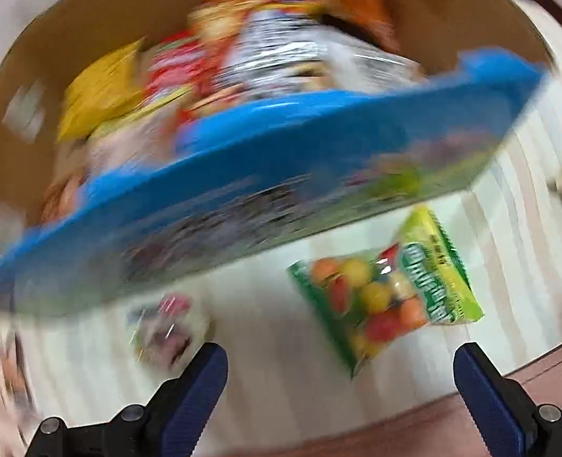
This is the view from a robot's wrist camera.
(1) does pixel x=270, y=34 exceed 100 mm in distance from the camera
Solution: Yes
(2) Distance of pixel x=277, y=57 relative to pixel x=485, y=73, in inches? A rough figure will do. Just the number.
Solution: 6
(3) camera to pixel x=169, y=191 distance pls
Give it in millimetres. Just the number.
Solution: 96
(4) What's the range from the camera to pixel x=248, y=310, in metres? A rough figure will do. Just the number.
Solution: 0.19
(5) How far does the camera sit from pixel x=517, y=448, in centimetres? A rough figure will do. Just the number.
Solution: 5
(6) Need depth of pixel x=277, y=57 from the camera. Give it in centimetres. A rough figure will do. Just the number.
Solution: 19
